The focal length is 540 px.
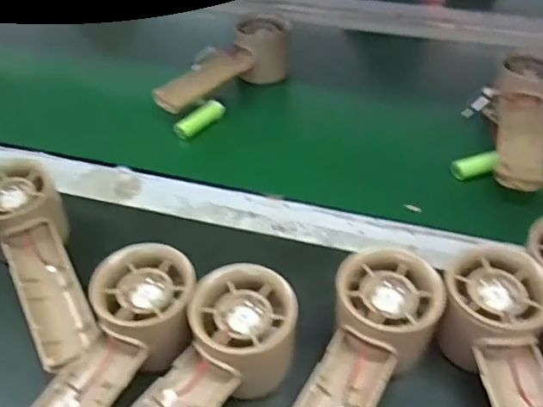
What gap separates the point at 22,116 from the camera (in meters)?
1.044

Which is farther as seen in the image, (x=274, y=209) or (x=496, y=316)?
(x=274, y=209)

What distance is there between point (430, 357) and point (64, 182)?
0.313 metres

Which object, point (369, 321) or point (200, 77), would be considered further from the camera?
point (200, 77)

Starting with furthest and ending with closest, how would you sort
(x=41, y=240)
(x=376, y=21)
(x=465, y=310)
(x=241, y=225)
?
1. (x=376, y=21)
2. (x=241, y=225)
3. (x=41, y=240)
4. (x=465, y=310)

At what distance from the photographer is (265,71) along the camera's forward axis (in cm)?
54.2

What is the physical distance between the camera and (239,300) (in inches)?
12.10

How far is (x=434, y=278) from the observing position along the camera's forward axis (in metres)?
0.301

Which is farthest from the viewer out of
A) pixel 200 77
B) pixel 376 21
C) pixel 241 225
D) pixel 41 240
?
pixel 376 21

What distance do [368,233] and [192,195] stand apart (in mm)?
144

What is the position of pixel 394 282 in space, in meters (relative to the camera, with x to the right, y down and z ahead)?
(0.071, 0.046, 0.312)

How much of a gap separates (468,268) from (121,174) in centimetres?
28.8

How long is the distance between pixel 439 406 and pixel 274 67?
1.172 ft

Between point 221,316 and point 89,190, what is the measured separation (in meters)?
0.202

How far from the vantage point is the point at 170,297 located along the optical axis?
0.310m

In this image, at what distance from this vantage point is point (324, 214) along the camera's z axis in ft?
1.364

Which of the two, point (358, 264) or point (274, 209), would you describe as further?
point (274, 209)

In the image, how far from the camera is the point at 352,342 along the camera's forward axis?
0.302 meters

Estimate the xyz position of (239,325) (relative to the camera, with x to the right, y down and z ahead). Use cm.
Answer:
(-1.8, 6.7, 29.7)

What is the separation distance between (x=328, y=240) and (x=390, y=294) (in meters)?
0.095

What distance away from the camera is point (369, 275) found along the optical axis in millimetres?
312

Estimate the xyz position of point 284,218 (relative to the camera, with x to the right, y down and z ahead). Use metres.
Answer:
(0.010, 0.012, 0.412)

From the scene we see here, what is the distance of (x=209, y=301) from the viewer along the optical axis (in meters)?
0.297
